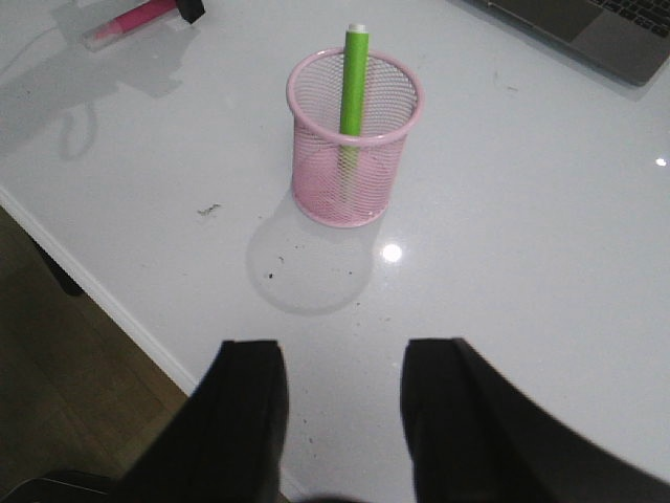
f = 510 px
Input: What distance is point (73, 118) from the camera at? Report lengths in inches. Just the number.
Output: 17.1
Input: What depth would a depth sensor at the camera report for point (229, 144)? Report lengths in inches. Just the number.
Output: 17.1
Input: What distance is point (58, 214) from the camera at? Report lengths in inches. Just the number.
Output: 15.1
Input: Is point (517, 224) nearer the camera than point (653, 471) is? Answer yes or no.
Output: No.
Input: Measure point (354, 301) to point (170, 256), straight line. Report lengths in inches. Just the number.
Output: 5.3
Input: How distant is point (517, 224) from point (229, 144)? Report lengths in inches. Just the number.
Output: 9.6
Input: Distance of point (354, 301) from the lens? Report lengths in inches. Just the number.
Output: 14.2
